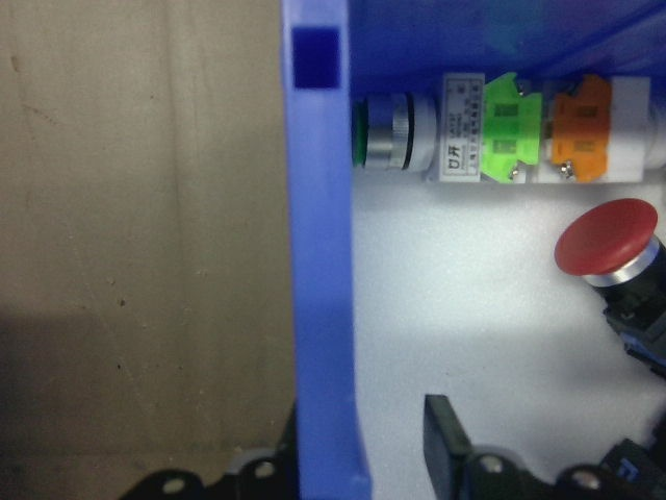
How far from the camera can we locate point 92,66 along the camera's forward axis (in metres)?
0.200

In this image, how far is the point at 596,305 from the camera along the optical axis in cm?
20.4

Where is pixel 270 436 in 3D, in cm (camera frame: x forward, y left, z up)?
(22.4, 3.1, -8.7)

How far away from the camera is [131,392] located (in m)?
0.218

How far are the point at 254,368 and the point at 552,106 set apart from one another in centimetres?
16.2

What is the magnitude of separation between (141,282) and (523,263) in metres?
0.165

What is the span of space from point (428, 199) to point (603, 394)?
116 millimetres

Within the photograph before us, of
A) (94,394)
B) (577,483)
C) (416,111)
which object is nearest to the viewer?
(577,483)

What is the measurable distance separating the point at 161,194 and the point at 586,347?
7.68 inches

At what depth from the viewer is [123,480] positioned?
0.735 ft

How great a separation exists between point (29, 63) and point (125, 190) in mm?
64

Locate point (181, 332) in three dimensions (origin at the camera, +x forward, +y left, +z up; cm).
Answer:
(21.6, 7.0, -3.7)

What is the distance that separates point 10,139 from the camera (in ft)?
0.664

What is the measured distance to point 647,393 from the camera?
0.688 feet

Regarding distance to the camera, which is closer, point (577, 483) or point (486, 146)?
point (577, 483)

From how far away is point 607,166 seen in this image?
169mm

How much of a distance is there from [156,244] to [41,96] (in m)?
0.077

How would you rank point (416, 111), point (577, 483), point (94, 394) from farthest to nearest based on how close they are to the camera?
point (94, 394) > point (416, 111) > point (577, 483)

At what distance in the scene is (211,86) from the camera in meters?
0.204

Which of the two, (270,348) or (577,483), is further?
(270,348)

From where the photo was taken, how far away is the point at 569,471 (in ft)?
0.343

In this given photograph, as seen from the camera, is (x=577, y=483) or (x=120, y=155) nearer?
(x=577, y=483)

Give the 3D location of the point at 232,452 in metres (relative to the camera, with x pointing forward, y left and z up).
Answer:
(0.224, 0.049, -0.095)
